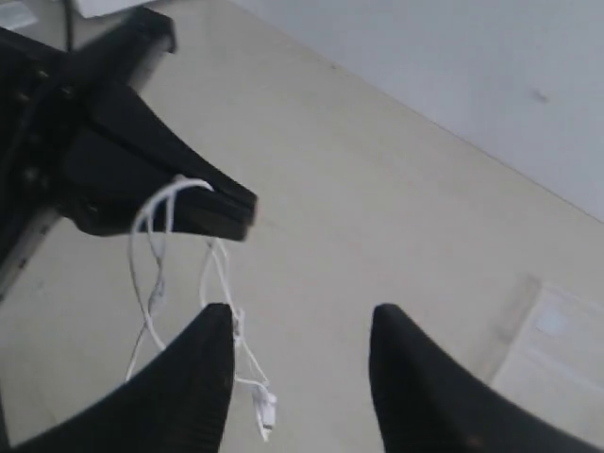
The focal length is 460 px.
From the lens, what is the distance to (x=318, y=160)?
0.709 metres

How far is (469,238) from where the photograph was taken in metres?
0.594

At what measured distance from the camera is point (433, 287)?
0.546 m

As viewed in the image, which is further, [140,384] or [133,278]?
[133,278]

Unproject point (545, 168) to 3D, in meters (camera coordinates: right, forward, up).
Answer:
(0.329, 0.628, 0.053)

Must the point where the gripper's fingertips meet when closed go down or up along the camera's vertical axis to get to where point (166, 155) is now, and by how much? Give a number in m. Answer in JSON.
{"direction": "up", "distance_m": 0.054}

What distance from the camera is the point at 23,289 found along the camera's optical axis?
0.568 metres

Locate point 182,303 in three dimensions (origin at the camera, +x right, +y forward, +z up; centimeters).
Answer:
(-13.8, 54.5, -11.1)

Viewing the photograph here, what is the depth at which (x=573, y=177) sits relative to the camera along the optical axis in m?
0.601

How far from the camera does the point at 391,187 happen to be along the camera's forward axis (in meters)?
0.663

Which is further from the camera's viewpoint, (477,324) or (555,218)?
(555,218)

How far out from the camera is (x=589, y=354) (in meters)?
0.484

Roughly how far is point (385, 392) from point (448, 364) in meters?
0.021

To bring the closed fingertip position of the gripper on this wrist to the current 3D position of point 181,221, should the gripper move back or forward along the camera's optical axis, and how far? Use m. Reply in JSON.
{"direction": "forward", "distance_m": 0.068}

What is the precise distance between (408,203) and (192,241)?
0.295m

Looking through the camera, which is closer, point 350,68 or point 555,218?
point 555,218

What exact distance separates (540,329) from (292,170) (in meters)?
0.381

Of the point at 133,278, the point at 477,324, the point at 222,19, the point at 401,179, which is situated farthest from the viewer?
the point at 222,19

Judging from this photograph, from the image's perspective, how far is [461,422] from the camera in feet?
0.225

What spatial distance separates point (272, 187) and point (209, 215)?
1.601 ft

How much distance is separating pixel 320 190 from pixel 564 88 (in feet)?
1.067

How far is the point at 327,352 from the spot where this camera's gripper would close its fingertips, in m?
0.395

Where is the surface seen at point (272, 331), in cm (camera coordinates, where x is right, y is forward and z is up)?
(-3.1, 51.5, -13.7)

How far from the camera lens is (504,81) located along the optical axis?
61.5 cm

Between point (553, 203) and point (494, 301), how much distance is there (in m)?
0.193

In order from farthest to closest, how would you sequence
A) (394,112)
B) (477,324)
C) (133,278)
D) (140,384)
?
1. (394,112)
2. (133,278)
3. (477,324)
4. (140,384)

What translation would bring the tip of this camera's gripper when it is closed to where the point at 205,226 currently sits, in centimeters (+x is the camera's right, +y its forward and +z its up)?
(-4.0, 6.9, 2.6)
